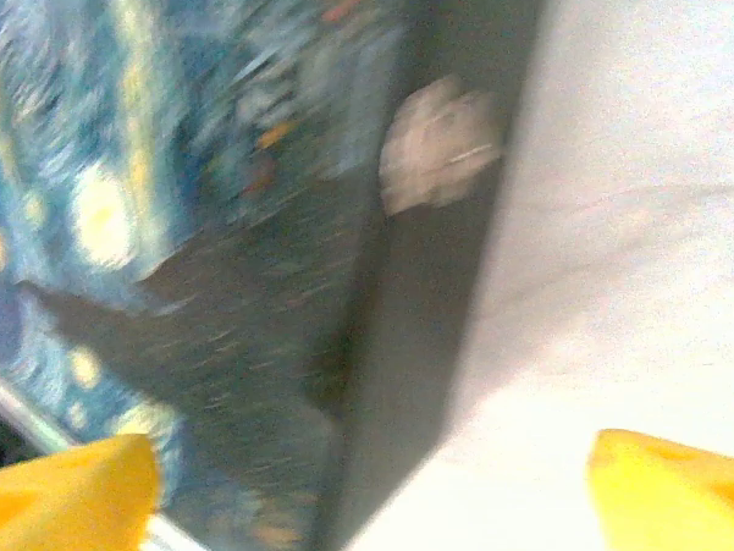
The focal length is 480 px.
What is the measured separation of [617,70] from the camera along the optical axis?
0.138 metres

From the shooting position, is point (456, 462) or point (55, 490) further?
point (456, 462)

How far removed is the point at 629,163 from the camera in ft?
0.459

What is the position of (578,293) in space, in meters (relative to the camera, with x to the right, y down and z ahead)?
(0.068, 0.006, 0.153)

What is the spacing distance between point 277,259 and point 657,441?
80mm

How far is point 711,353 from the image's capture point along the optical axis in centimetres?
13.7

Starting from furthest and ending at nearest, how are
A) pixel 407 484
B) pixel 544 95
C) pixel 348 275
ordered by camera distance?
pixel 407 484 → pixel 544 95 → pixel 348 275

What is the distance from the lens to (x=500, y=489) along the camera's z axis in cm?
17.9

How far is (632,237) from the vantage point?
0.143 m

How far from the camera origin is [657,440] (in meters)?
0.083

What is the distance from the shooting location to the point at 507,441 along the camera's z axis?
17.4 centimetres

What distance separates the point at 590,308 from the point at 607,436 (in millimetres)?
72

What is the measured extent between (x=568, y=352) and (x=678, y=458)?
0.275 feet

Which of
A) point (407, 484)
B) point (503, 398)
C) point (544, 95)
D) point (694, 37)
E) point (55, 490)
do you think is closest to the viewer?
point (55, 490)

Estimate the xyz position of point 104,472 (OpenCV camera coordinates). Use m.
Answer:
(-0.043, 0.032, 0.078)

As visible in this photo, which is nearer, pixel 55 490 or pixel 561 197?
pixel 55 490

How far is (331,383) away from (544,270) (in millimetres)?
89

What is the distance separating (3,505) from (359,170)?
0.258 feet

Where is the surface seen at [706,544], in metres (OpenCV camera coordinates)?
(0.045, 0.036, 0.064)

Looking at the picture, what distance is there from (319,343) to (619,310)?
10.0cm

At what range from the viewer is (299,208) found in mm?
99

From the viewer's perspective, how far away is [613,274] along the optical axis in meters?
0.147

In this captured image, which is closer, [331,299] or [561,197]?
[331,299]
